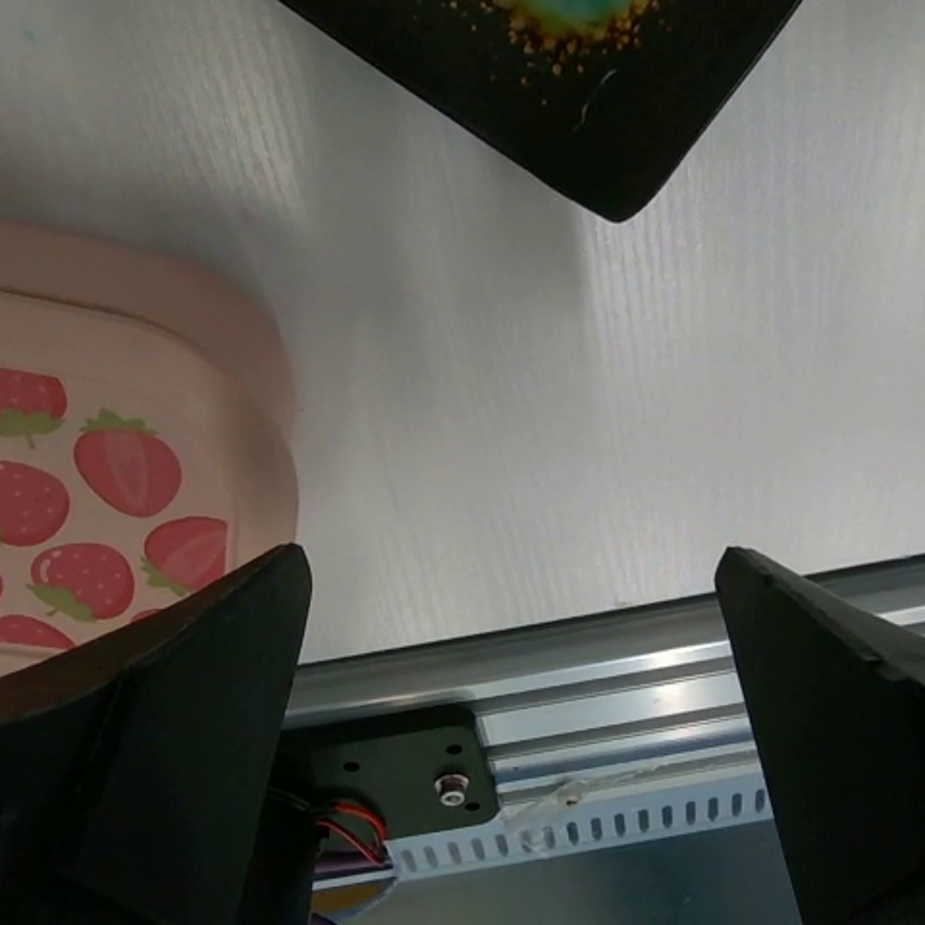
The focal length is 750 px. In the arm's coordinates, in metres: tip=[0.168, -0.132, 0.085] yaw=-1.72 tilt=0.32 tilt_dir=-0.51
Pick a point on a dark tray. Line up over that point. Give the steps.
Dark tray: pixel (600, 114)
Going straight down, the gripper lands at: (491, 389)
Offset right in the picture ≈ 0.022 m
Offset up in the picture ≈ 0.074 m
Picture right, in the arm's axes = (cos(yaw), sin(yaw)) = (cos(-1.72), sin(-1.72)) = (-0.149, -0.989)
Picture up, in the arm's axes = (-sin(yaw), cos(yaw)) = (0.989, -0.149)
Move = offset right × picture right + offset up × picture up = 0.022 × (-0.149, -0.989) + 0.074 × (0.989, -0.149) = (0.070, -0.033) m
New position = tip + move = (0.168, -0.132) + (0.070, -0.033) = (0.238, -0.165) m
Distance to move = √(0.070² + (-0.033)²) = 0.077 m
Lined up already (within 0.02 m)? 0.077 ≥ 0.02, so no
